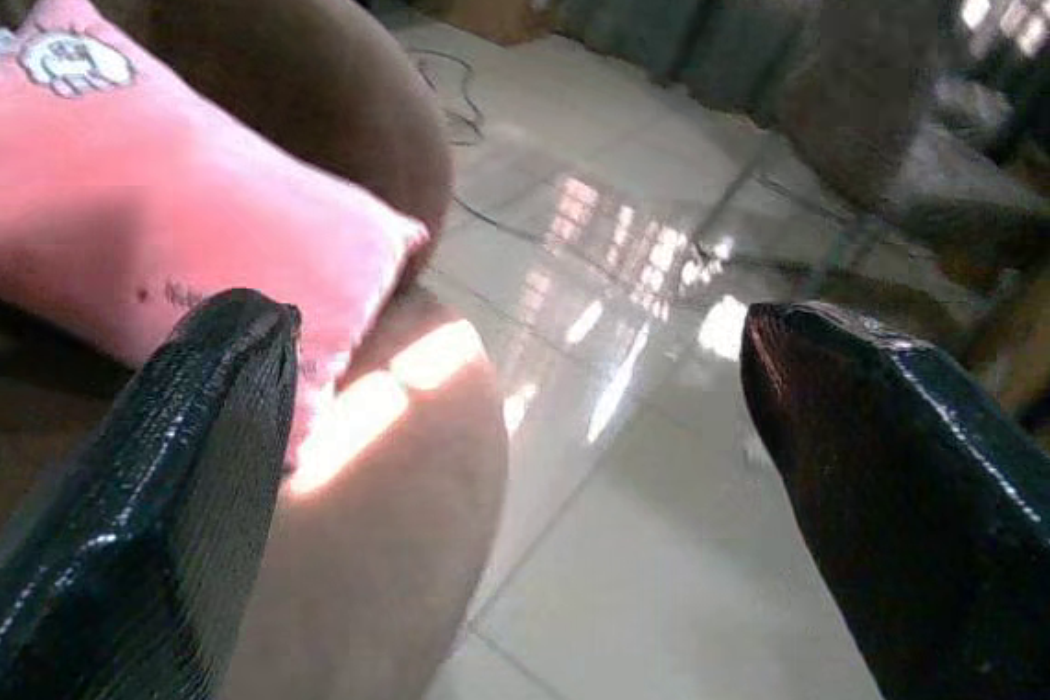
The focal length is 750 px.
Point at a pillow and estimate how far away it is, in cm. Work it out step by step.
Pixel: (68, 182)
Opposite edges: (72, 334), (212, 105)
Span in pixels = √((212 - 72)² + (334 - 105)²) = 268 px
True span ≈ 20.6 cm
Distance from the camera = focal length × true span / span in pixels = 750 × 20.6 / 268 = 57.6 cm
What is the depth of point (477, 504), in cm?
58.5
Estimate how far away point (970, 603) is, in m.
0.064
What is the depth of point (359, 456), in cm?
55.6
